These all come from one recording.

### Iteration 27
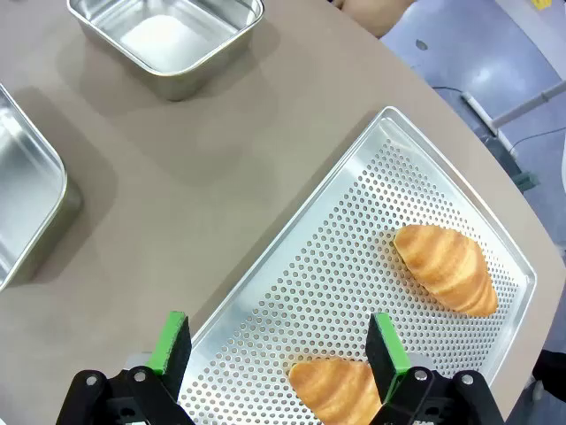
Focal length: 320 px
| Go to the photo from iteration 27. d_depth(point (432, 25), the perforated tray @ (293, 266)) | 130.8cm |

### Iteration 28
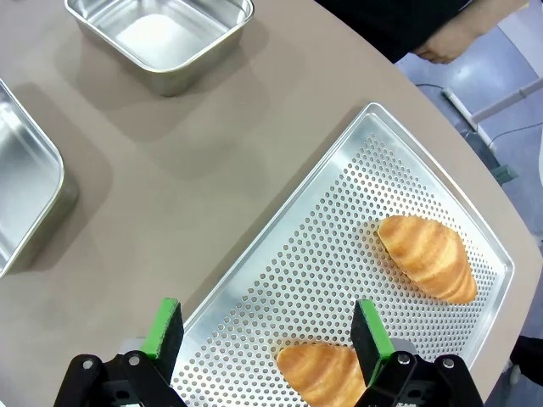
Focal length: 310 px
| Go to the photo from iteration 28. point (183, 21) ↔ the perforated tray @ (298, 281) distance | 29.7cm |

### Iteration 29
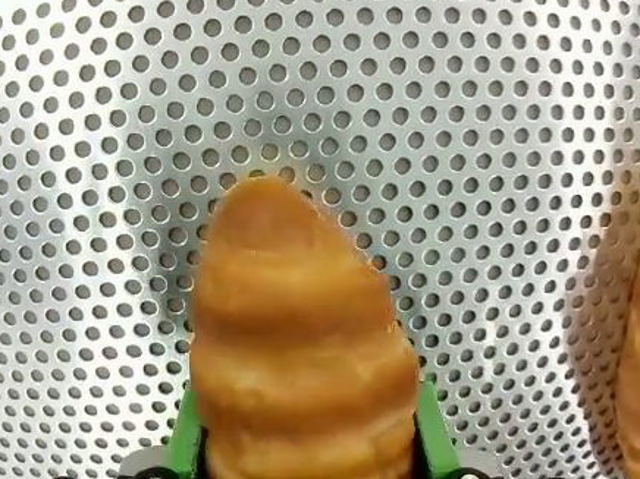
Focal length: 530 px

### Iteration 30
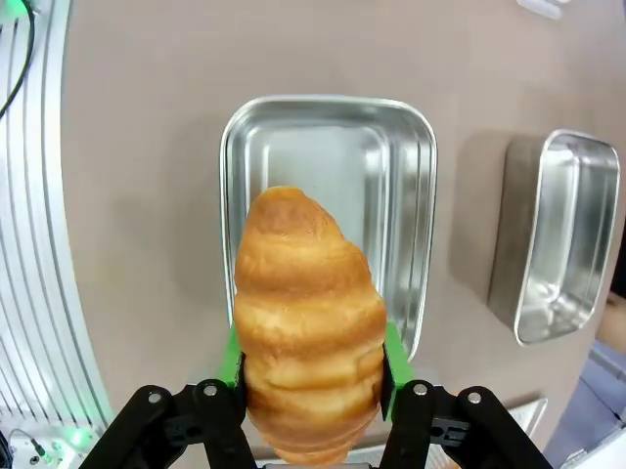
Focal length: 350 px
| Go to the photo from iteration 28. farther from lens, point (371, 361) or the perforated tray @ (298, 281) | The perforated tray @ (298, 281) |
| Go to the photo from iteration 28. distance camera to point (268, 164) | 28.0cm |
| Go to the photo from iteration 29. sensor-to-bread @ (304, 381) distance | 10.2cm |
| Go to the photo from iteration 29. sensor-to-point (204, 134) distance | 13.9cm |
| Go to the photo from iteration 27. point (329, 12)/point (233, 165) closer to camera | Point (233, 165) |
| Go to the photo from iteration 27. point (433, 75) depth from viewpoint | 149.7cm |
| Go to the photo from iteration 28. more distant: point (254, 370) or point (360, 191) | Point (360, 191) |
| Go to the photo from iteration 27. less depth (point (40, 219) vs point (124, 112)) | Point (40, 219) |
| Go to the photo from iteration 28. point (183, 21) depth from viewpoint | 28.3cm |
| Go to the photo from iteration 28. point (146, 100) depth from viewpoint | 26.4cm |
